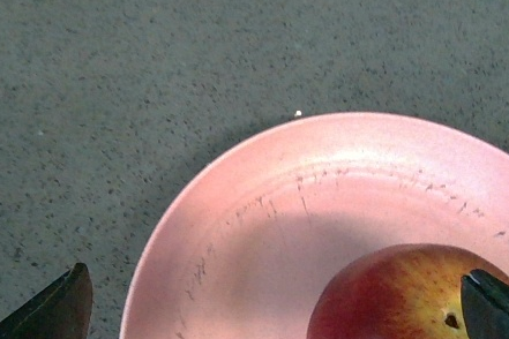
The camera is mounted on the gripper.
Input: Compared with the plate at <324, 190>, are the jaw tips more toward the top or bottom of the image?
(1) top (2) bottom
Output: 2
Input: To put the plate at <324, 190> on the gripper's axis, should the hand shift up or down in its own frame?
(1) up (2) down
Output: 2
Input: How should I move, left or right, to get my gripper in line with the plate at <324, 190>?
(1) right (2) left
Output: 1
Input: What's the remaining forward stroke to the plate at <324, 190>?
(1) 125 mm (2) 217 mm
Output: 1
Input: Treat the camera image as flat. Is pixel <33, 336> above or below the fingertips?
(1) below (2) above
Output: 1
